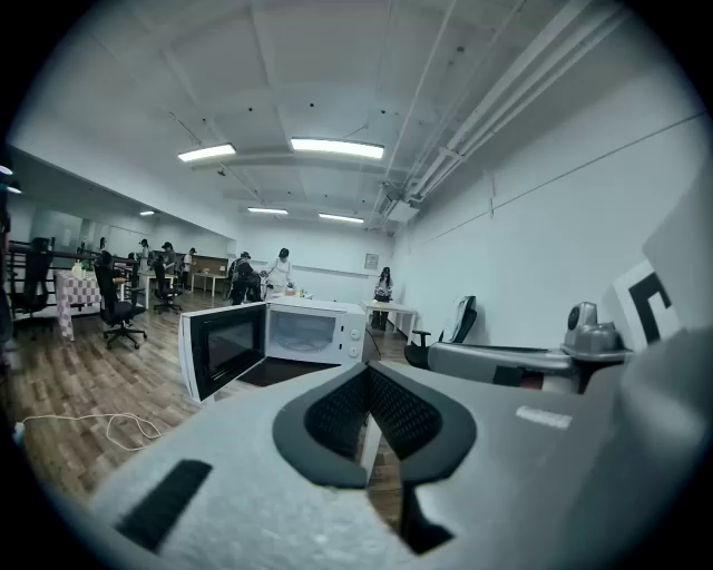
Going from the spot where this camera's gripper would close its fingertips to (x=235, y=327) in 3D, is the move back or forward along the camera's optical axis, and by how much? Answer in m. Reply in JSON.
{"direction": "forward", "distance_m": 0.364}

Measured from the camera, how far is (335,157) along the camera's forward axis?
9.013 feet

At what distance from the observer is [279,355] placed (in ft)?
2.191

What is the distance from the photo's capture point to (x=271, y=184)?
371.6 centimetres

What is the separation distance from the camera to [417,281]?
134.36 inches

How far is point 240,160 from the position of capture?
9.022ft

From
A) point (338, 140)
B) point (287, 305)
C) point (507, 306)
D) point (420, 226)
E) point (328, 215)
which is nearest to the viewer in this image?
point (287, 305)

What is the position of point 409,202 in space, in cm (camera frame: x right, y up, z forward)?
(98.9, 165.9, 321.0)

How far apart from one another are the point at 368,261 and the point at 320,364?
4.800 meters

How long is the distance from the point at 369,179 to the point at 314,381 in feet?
12.985

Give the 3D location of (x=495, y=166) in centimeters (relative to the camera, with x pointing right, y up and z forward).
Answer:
(165.1, 143.5, 149.7)

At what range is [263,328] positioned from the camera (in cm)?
63.3

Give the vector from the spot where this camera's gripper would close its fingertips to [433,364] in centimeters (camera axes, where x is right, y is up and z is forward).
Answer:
(4.9, -1.2, 1.0)

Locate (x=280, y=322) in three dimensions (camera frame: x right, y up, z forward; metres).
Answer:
(-0.455, -0.225, 0.876)

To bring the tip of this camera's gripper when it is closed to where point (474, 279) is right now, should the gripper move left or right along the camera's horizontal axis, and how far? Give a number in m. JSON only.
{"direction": "right", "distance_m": 1.384}

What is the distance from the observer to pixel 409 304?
11.901ft

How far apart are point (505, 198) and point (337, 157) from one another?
2.856m

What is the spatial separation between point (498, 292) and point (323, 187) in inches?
163.50

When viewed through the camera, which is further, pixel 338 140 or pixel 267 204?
pixel 267 204

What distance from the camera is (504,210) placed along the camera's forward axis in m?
1.431

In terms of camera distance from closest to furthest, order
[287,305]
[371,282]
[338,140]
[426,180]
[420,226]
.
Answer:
[287,305] → [338,140] → [426,180] → [420,226] → [371,282]

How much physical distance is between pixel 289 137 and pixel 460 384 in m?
3.626

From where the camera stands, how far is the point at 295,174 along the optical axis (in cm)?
333.3

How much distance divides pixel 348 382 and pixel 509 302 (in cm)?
189.8

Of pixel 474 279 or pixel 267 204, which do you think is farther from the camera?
pixel 267 204

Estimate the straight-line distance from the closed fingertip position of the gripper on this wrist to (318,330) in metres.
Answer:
0.906
